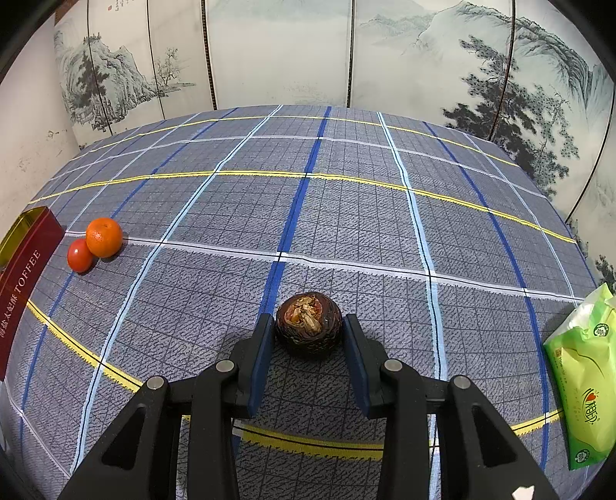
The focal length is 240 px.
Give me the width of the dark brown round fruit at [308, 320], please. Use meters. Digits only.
0.031
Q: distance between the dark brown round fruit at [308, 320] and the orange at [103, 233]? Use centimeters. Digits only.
18.3
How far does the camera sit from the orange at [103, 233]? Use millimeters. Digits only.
144
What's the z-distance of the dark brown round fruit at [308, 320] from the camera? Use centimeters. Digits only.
10.5
